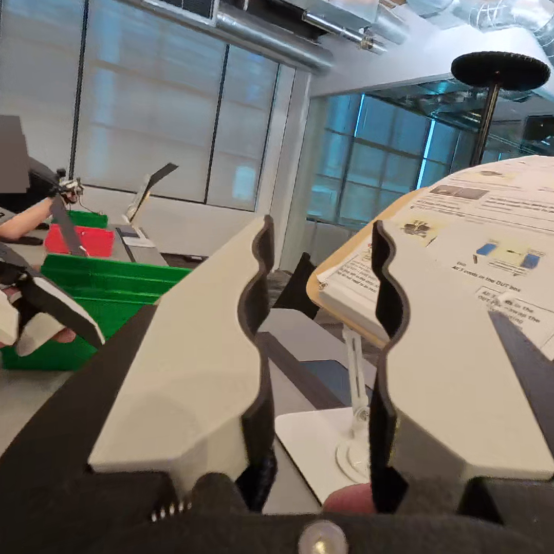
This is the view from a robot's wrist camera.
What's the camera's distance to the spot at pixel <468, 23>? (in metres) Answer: ~2.93 m
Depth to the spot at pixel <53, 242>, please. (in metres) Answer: ~2.18 m
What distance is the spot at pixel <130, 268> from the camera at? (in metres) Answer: ~0.73 m
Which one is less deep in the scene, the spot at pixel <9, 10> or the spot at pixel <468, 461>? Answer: the spot at pixel <468, 461>
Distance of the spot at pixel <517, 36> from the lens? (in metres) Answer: ~2.86 m
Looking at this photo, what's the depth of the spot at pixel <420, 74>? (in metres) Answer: ~3.63 m
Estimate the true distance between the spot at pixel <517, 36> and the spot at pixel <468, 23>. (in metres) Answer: ~0.37 m
